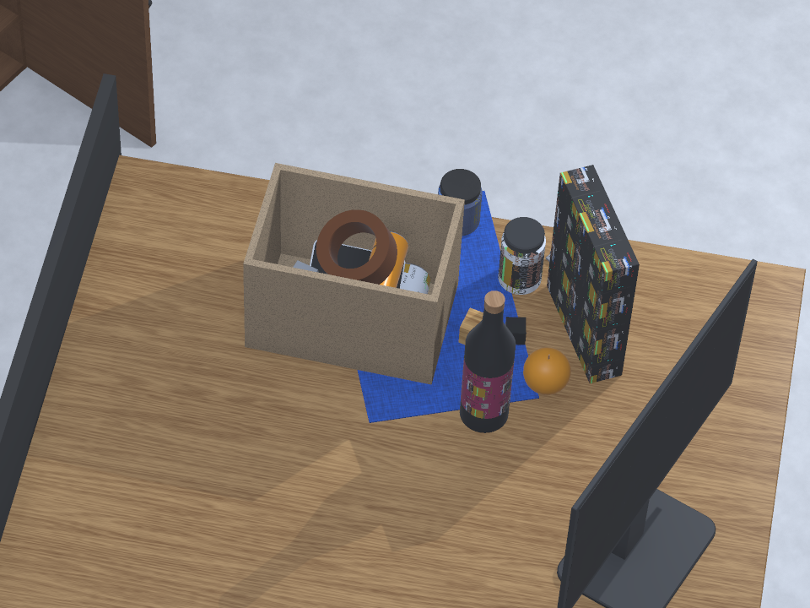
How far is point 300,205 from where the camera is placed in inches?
187.94

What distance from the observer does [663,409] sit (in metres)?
4.260

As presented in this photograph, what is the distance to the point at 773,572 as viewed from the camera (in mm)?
5361

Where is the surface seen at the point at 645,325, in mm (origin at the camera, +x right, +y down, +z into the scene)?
(382, 34, 4833)

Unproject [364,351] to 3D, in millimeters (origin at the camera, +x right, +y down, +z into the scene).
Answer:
(-63, 74, 4720)

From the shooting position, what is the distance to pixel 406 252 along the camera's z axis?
4749 millimetres

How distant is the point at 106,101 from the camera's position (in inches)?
189.83

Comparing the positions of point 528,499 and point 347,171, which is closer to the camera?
point 528,499

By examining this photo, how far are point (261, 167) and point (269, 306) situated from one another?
1205mm

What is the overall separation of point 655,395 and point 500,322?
38.4cm

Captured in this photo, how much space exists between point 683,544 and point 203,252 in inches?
36.05

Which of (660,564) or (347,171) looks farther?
(347,171)

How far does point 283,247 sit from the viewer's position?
4.873m

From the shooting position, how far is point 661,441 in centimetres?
434.6

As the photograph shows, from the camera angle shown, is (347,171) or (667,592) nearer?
(667,592)

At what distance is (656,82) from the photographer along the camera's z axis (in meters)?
6.007

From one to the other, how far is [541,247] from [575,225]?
165mm
